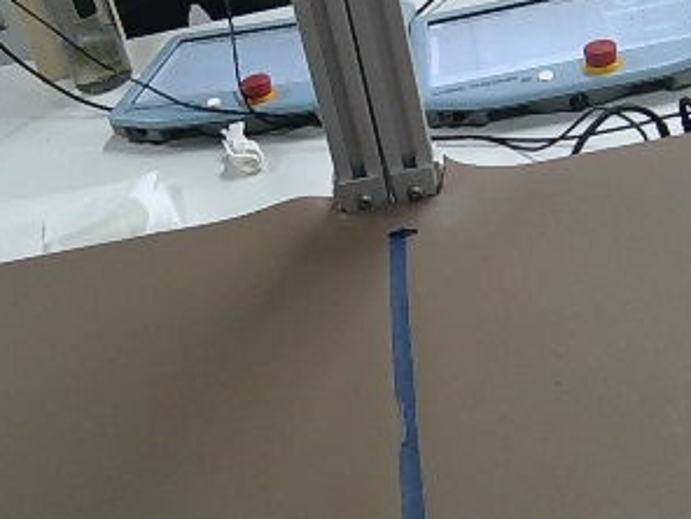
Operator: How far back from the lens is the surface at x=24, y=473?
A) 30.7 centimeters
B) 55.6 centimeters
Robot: B) 55.6 centimeters
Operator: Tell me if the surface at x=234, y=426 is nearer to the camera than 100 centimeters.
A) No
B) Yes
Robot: B) Yes
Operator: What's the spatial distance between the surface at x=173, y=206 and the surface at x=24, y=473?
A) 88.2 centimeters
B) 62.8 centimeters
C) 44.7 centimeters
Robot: C) 44.7 centimeters
